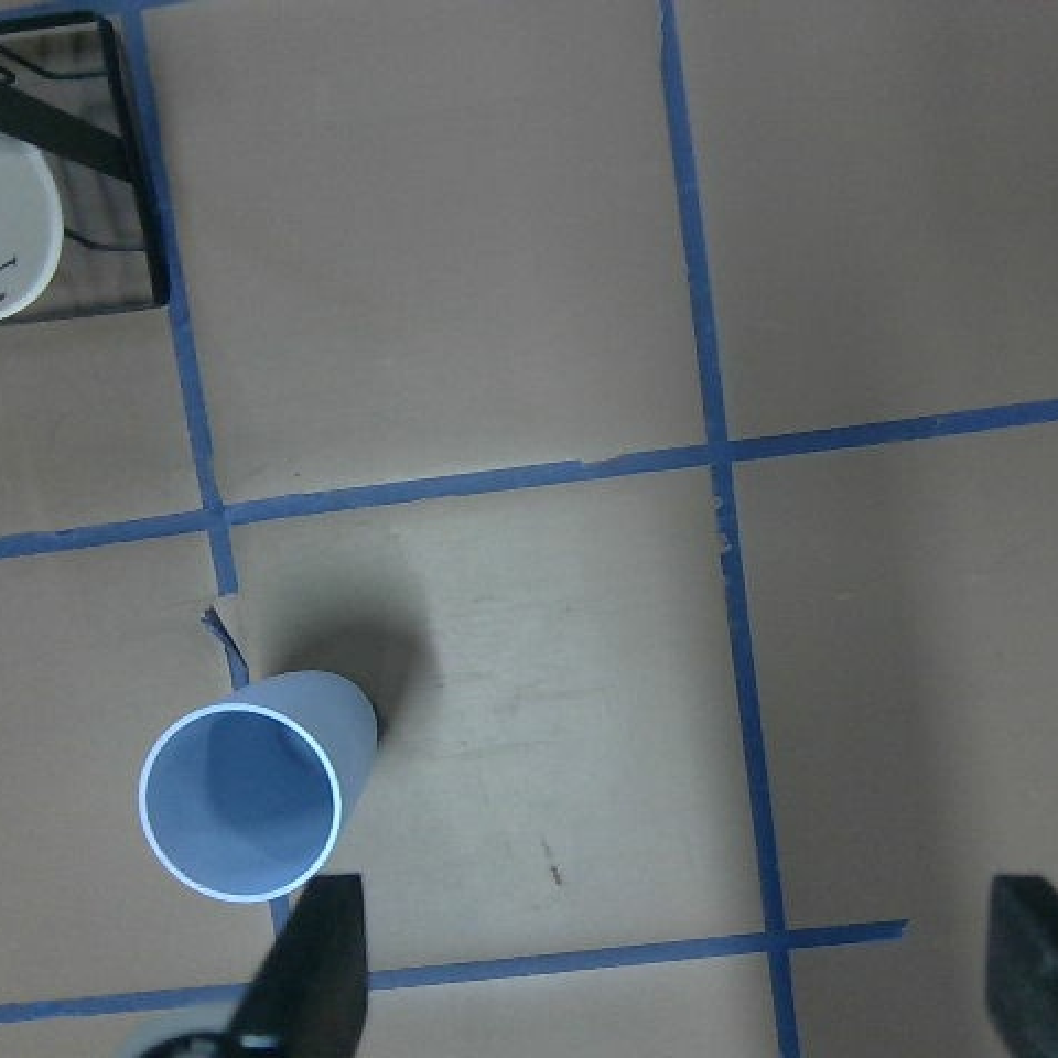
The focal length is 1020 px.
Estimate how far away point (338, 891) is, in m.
0.14
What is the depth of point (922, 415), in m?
0.47
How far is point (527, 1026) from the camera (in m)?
0.51
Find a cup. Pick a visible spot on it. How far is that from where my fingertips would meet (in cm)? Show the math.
Where the fingertips would meet: pixel (669, 899), depth ~ 16.0 cm
Cup: pixel (254, 783), depth ~ 46.9 cm
Ahead = object depth - fingertip depth = 46.9 - 16.0 = 30.9 cm
Right of the fingertips ~ -16.6 cm
Down from the fingertips ~ 5.7 cm
Straight-line distance = sqrt(ahead**2 + right**2 + down**2) = sqrt(30.9**2 + (-16.6)**2 + 5.7**2) = 35.5 cm
